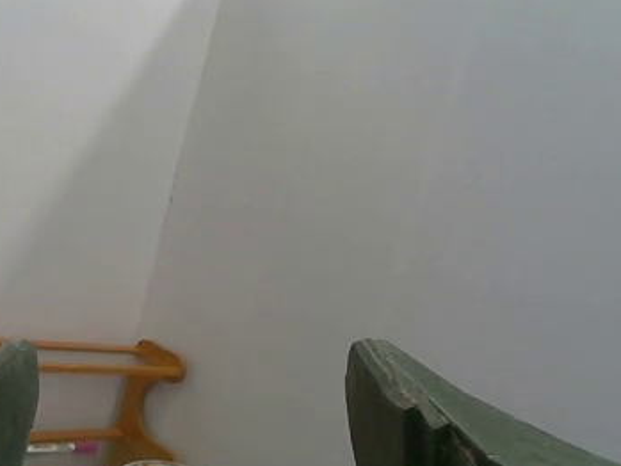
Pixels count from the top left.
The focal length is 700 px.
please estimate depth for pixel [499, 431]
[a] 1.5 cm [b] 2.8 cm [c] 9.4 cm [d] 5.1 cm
c
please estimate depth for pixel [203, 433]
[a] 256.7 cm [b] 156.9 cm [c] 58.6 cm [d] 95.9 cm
d
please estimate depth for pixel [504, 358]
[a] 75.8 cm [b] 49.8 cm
a
